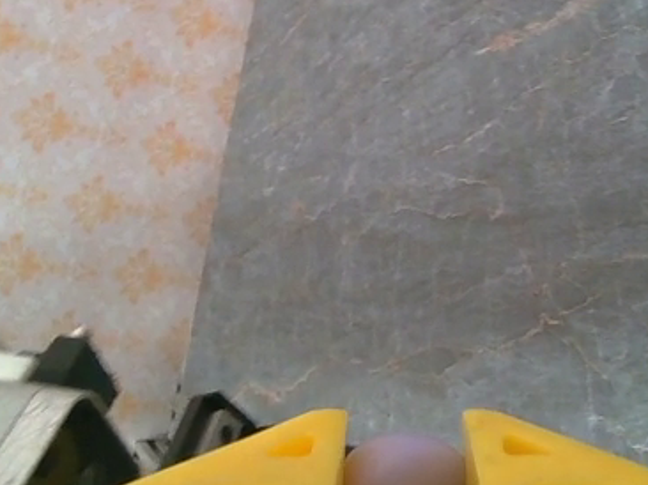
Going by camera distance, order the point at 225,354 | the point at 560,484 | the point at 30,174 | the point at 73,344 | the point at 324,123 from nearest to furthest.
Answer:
the point at 560,484
the point at 73,344
the point at 324,123
the point at 225,354
the point at 30,174

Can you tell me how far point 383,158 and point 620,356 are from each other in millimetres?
227

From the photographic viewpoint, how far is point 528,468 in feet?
0.238

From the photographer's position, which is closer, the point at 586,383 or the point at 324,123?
the point at 586,383

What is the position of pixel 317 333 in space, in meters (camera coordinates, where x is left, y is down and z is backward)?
(0.003, 0.066, -0.523)

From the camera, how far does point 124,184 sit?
0.758 meters

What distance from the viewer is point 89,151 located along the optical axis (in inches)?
28.89

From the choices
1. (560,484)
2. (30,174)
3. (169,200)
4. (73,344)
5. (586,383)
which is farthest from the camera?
(169,200)

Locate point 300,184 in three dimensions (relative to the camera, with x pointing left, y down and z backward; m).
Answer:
(0.019, -0.048, -0.574)

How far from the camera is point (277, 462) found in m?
0.078

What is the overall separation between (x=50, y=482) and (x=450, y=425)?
0.918 ft

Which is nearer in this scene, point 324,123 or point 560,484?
point 560,484

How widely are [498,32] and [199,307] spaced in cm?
43.7

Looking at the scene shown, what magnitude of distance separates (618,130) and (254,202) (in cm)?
38.6

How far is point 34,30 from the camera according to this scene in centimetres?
68.9

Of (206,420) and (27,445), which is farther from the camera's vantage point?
(206,420)

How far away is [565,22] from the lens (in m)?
0.349

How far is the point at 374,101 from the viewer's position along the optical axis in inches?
19.52

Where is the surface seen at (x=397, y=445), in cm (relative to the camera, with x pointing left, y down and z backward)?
(-1.0, 2.6, -9.2)

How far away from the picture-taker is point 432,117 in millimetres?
436

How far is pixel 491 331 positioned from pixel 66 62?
533 millimetres

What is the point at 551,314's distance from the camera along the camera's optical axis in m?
0.338

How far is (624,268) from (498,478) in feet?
0.858
